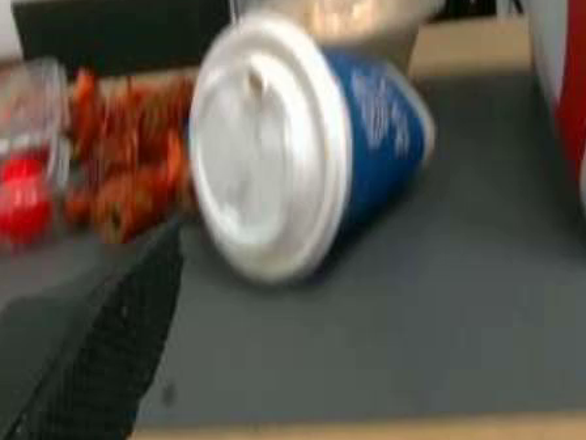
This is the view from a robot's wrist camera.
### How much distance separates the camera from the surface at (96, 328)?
Around 9.3 cm.

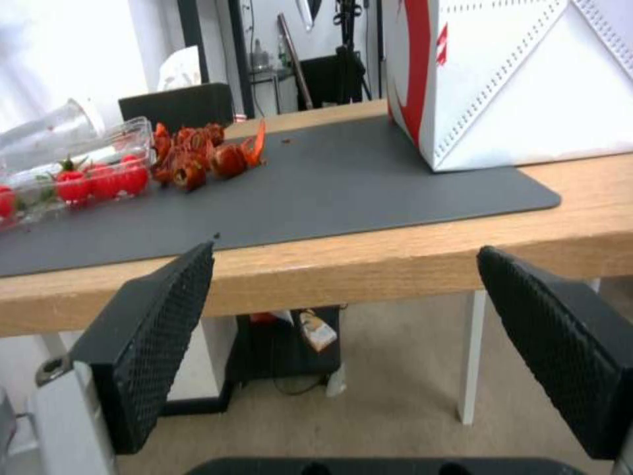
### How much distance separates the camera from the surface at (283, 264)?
Around 19.7 cm.

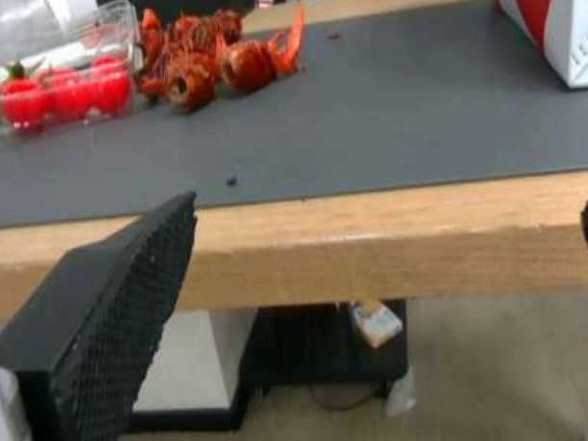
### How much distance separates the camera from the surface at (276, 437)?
Around 115.5 cm.

